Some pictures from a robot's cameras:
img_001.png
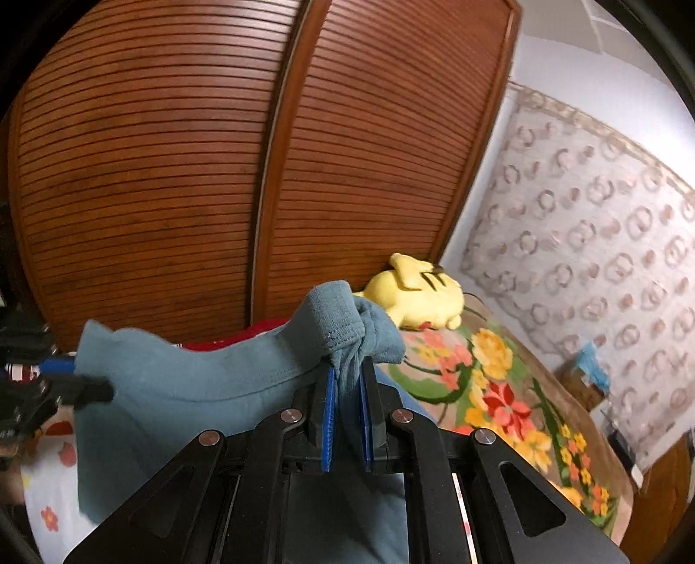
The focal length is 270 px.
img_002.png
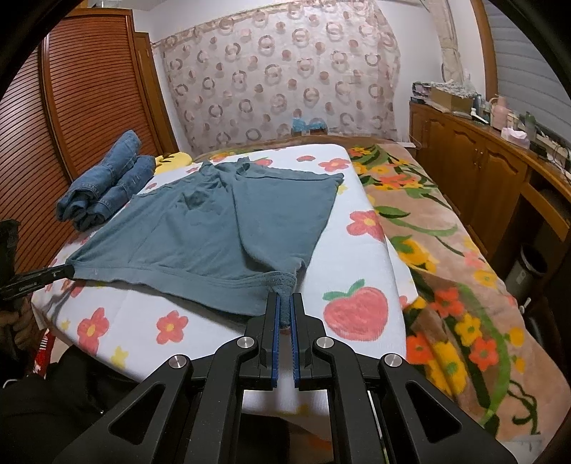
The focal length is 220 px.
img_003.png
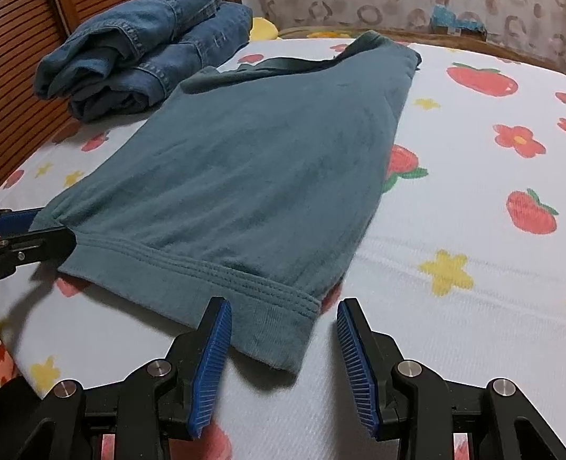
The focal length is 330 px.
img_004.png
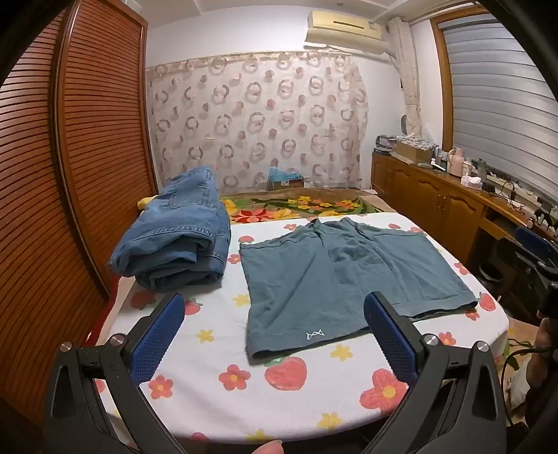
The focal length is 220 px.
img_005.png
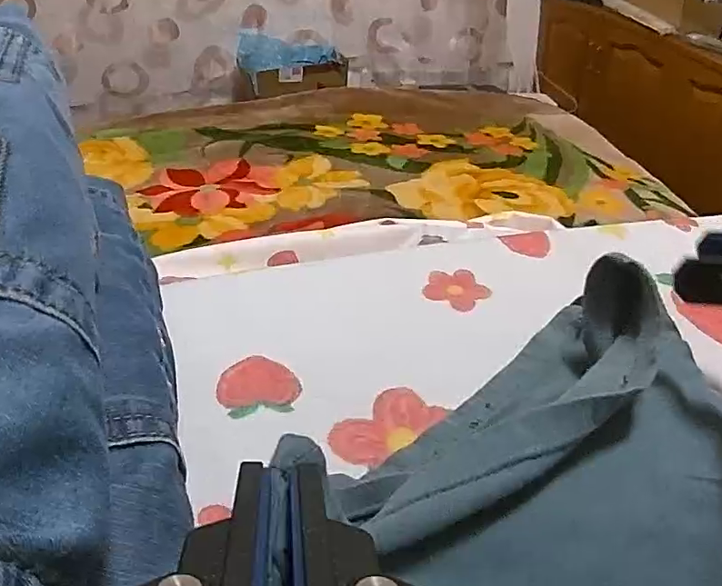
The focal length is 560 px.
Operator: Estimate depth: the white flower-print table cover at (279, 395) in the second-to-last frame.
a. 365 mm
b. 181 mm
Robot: b
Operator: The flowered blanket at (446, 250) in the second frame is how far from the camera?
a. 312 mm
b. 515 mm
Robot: b
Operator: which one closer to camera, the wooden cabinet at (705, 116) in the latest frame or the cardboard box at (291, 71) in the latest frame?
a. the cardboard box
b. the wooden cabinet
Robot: b
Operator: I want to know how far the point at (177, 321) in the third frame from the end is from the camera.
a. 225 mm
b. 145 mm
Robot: b
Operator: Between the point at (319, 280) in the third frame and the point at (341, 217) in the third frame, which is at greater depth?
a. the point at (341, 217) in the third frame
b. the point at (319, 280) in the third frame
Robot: a
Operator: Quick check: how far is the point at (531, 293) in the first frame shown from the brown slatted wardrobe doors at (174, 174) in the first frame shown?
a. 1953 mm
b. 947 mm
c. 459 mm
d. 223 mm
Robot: a
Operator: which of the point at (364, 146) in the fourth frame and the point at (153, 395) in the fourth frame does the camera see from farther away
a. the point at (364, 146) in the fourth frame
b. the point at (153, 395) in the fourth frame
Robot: a
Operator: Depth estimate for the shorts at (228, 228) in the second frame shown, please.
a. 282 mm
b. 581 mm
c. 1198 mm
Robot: a
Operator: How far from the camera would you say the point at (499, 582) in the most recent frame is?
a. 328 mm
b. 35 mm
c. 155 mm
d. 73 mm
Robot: c
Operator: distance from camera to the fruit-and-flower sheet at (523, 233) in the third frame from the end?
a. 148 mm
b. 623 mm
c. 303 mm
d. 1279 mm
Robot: a
